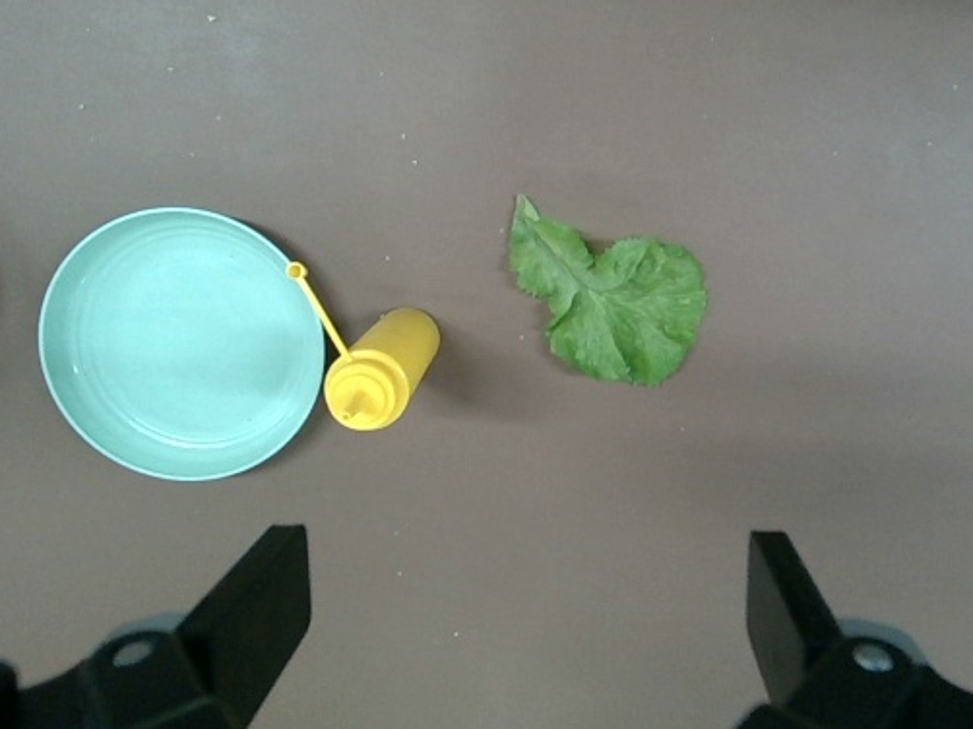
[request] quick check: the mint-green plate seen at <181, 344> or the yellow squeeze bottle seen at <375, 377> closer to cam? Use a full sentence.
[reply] Between the yellow squeeze bottle seen at <375, 377> and the mint-green plate seen at <181, 344>, the nearer to the camera turns out to be the yellow squeeze bottle.
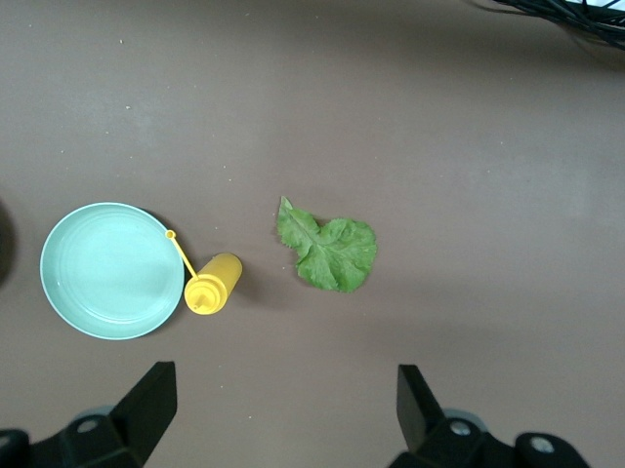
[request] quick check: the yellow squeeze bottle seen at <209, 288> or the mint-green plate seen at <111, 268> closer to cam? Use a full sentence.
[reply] Between the mint-green plate seen at <111, 268> and the yellow squeeze bottle seen at <209, 288>, the nearer to the camera turns out to be the yellow squeeze bottle.
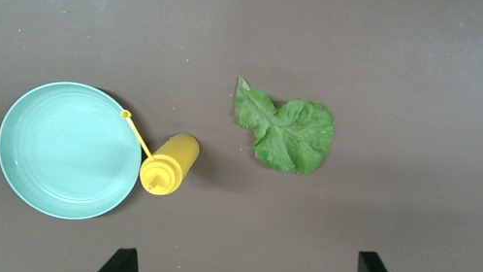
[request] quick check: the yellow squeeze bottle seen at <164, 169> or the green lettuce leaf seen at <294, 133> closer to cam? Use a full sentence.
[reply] Between the green lettuce leaf seen at <294, 133> and the yellow squeeze bottle seen at <164, 169>, the nearer to the camera turns out to be the yellow squeeze bottle.
